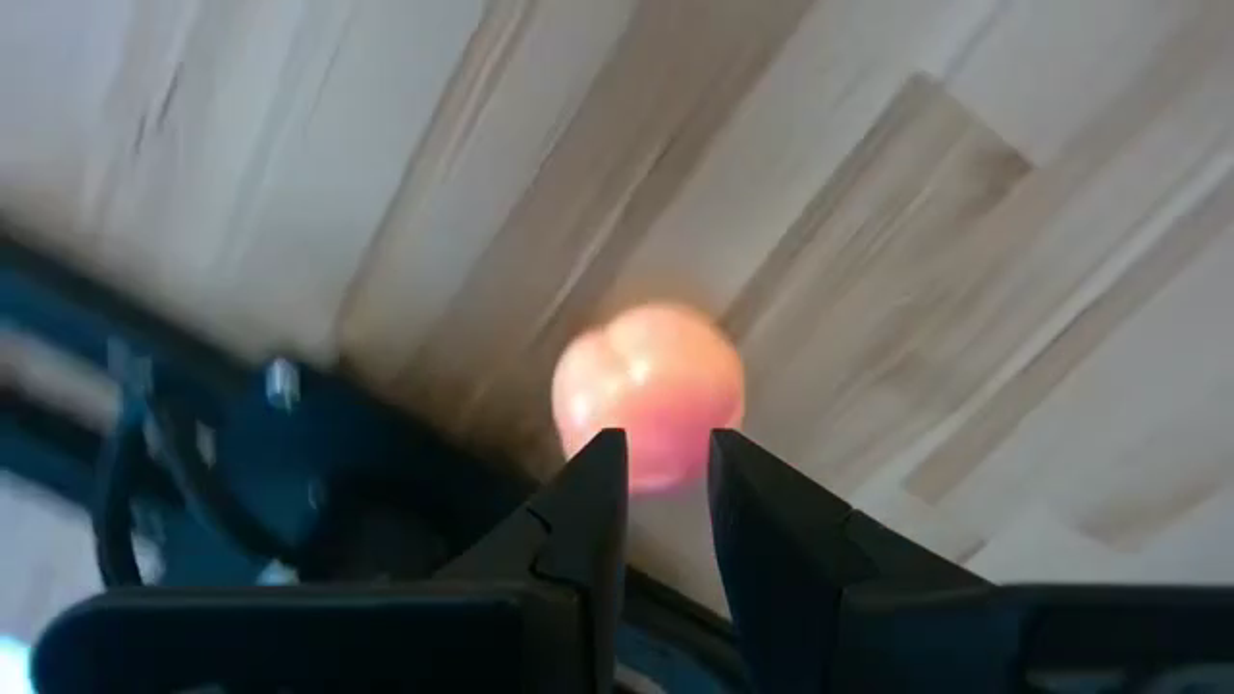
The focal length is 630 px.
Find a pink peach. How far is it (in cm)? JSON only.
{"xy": [646, 392], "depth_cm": 15.6}
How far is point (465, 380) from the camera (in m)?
0.199
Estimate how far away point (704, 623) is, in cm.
22.7
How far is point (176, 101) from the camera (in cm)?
16.6
